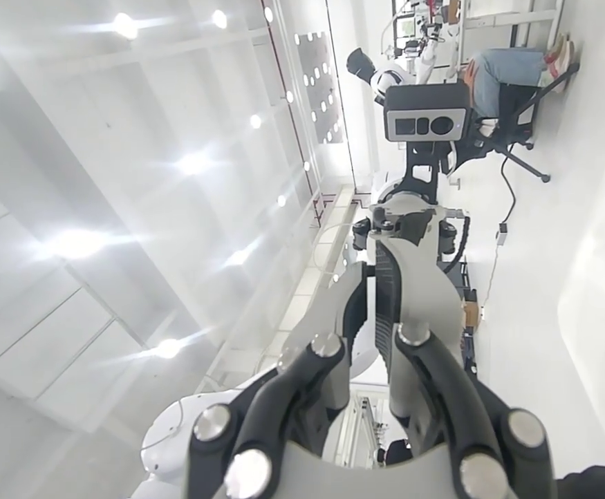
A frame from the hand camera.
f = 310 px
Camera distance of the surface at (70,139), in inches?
137.0 in

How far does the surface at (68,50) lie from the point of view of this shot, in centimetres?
349.4 cm

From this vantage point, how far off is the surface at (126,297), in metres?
4.093 m

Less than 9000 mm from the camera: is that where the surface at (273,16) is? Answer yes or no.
yes

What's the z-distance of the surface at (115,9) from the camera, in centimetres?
379.6 cm

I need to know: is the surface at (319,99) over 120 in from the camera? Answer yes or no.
yes

